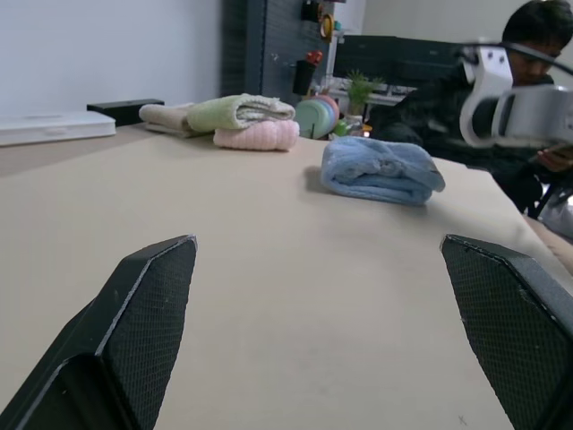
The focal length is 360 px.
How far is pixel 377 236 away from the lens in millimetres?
336

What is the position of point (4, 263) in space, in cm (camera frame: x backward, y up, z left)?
(-23.7, -3.4, 19.3)

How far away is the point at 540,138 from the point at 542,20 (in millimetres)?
875

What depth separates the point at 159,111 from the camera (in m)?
0.66

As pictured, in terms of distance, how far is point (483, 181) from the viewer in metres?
0.58

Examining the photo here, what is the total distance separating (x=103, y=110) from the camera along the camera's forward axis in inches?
25.48

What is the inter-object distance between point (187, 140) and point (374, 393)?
1.849 feet

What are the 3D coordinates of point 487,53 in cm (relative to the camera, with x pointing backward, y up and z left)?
(-34.5, 16.1, -20.0)

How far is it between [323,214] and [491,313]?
29.7 centimetres

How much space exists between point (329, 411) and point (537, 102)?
11.71 inches

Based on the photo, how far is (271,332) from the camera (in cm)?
19.6

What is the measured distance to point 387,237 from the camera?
1.097 feet

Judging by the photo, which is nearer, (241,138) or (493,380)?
(493,380)

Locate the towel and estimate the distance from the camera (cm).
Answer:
(381,169), 43.5 cm

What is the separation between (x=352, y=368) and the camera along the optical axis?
7.12 inches

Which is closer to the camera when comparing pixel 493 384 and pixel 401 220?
pixel 493 384

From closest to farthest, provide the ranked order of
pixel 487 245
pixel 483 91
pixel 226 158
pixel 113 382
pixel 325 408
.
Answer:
pixel 113 382, pixel 487 245, pixel 325 408, pixel 483 91, pixel 226 158

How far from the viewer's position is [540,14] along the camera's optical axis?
0.90 metres
